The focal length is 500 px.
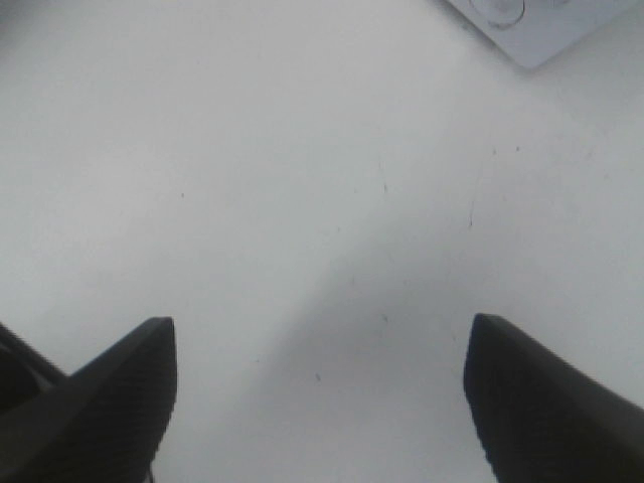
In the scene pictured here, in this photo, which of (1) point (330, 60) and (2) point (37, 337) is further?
(1) point (330, 60)

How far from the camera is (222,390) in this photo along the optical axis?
11.37 inches

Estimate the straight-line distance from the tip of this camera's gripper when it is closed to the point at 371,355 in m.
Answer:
0.19

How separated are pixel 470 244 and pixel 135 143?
21.3cm

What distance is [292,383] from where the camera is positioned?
295mm

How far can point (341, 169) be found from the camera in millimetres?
311

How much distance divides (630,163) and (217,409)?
1.016ft

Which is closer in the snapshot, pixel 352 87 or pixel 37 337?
pixel 37 337

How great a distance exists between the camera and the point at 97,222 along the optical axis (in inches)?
11.31

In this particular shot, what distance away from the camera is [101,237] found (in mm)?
287

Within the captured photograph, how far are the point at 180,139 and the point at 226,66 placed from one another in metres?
0.05

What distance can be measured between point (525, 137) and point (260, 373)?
8.89 inches

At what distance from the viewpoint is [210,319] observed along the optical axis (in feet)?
0.95

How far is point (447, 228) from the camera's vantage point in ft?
1.04

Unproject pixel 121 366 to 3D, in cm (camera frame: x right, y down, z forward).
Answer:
(-3.6, 2.6, 9.1)

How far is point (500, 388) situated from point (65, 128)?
276mm

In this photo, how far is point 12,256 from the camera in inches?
11.05

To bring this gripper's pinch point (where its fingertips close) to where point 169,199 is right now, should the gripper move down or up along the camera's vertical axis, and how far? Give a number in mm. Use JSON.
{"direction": "up", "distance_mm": 44}

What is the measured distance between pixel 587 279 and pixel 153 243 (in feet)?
0.90

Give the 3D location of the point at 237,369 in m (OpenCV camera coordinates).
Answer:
(-0.048, 0.086, 0.291)

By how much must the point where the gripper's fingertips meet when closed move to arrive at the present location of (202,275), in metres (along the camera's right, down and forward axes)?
(-0.069, 0.000, 0.172)

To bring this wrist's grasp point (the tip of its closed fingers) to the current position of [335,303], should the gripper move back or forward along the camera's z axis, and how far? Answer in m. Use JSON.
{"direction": "forward", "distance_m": 0.182}

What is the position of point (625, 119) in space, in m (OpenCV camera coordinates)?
(0.207, -0.070, 0.345)

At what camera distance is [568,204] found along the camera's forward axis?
332 mm
